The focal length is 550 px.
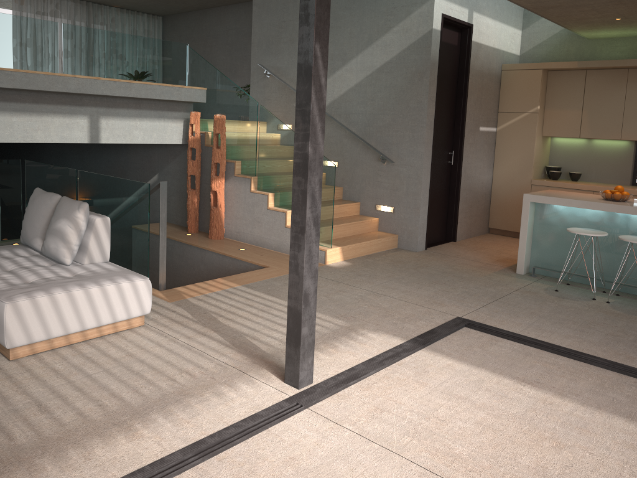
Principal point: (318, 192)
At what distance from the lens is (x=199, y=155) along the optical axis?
744cm

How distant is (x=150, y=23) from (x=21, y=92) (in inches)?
378

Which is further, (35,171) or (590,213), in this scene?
(35,171)

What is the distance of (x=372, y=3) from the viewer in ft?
23.7

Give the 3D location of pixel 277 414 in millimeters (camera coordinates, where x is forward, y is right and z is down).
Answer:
(2960, -223, 1192)

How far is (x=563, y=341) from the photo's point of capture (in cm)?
418

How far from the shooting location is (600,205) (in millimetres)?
5528

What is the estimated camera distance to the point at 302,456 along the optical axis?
2.61m

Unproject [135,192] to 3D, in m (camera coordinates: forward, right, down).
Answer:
(4.88, -1.63, 0.00)

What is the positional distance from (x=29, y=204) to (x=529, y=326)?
432 centimetres

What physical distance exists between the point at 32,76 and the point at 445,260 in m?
5.03

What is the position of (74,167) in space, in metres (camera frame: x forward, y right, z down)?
(10.16, -4.50, -0.46)

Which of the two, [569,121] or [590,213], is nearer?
[590,213]

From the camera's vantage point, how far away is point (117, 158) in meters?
9.09

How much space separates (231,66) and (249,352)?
1057cm

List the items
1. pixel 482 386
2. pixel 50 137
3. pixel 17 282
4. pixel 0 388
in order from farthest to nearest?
1. pixel 50 137
2. pixel 17 282
3. pixel 482 386
4. pixel 0 388

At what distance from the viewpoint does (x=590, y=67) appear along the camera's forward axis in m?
7.42

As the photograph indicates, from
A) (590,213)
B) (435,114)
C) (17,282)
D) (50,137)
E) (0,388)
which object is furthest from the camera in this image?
(435,114)

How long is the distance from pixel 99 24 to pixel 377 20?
9.37 metres

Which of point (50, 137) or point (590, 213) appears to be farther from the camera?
point (50, 137)

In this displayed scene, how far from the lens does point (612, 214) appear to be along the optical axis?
561 cm

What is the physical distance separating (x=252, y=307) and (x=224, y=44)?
1006 cm

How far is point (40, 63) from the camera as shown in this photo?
5.99m
